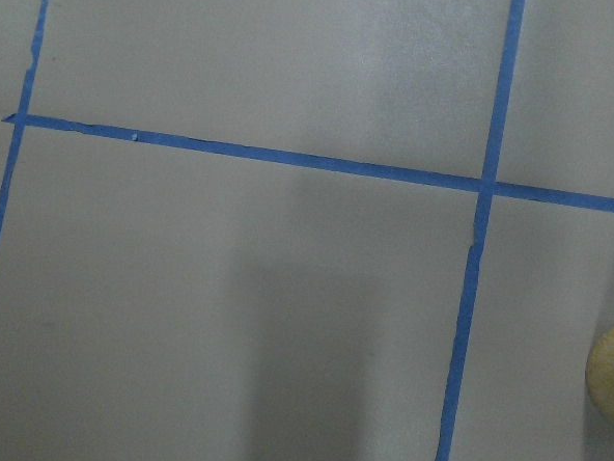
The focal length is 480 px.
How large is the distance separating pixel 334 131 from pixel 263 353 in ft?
0.603

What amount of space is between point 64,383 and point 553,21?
484 mm

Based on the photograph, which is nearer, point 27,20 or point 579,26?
point 579,26

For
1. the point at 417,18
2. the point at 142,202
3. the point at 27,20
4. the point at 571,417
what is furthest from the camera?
the point at 27,20

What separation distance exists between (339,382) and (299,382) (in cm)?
3.1

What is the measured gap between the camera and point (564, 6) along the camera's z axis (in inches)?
14.07

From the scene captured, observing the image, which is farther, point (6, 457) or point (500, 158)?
point (6, 457)

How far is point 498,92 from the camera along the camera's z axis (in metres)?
0.361

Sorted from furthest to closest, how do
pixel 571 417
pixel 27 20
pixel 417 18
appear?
1. pixel 27 20
2. pixel 417 18
3. pixel 571 417

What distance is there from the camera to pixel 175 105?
40.3cm

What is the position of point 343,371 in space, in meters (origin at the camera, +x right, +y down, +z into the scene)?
(0.028, 0.107, 0.367)

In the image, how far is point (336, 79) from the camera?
382 millimetres

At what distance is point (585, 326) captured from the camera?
0.341 metres

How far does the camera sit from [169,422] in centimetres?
38.6

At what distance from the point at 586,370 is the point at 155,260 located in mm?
337

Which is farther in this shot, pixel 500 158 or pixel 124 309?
pixel 124 309

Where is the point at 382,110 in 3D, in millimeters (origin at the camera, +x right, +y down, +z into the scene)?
(59, -94, 375)

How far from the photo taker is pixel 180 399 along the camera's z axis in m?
0.386

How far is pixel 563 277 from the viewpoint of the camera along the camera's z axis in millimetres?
345

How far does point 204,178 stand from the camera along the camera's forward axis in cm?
39.5

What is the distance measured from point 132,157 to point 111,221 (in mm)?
57

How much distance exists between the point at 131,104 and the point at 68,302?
17.7 cm

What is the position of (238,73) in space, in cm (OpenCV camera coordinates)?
(-5.7, -13.0, 39.6)
